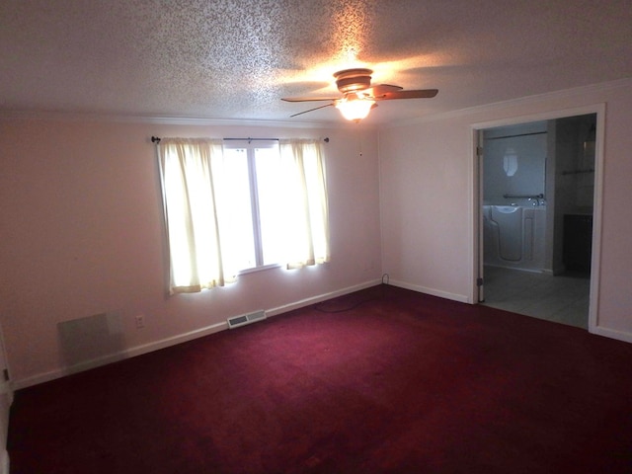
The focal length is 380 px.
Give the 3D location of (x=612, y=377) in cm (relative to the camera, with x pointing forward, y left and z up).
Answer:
(285, -222, -105)

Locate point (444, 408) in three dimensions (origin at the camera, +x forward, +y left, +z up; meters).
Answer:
(2.62, -0.88, -1.18)

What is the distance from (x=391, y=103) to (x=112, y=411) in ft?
11.6

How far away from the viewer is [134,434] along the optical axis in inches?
100

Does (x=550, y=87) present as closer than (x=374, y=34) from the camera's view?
No

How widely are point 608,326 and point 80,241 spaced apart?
4.88 m

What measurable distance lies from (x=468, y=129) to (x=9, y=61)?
411 centimetres

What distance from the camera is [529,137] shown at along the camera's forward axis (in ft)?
19.9

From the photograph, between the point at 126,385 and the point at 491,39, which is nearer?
the point at 491,39

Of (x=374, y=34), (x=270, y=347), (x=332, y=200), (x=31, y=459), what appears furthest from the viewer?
(x=332, y=200)

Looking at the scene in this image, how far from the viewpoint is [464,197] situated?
4535 millimetres

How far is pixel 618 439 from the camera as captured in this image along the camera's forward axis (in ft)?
7.28

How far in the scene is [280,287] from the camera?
4648mm

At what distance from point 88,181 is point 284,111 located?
1.92 metres

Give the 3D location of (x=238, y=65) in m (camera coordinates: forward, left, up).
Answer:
(2.22, 0.45, 1.00)

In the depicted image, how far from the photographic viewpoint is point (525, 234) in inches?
235

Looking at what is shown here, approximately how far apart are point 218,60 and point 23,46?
895 millimetres

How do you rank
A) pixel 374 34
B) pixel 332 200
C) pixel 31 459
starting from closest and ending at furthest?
1. pixel 374 34
2. pixel 31 459
3. pixel 332 200

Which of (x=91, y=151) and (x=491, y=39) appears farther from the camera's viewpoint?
(x=91, y=151)

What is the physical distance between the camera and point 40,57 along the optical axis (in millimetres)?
1928

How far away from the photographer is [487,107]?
13.5 feet

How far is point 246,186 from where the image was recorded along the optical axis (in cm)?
431

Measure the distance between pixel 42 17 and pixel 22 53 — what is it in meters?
0.52
